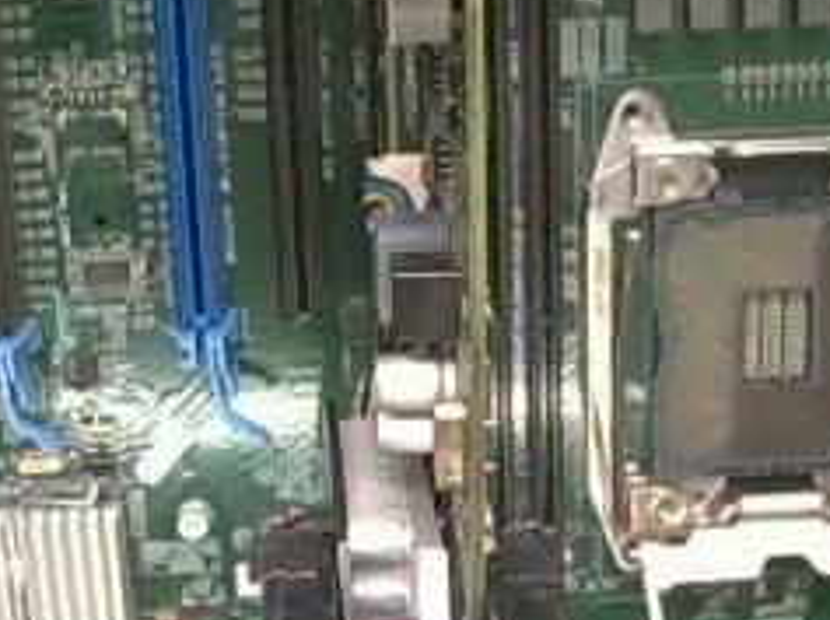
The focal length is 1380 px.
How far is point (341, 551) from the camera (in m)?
0.141
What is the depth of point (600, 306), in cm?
27.9
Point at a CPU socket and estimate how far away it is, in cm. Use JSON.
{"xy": [761, 338], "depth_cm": 28.0}
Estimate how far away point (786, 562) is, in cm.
28.5
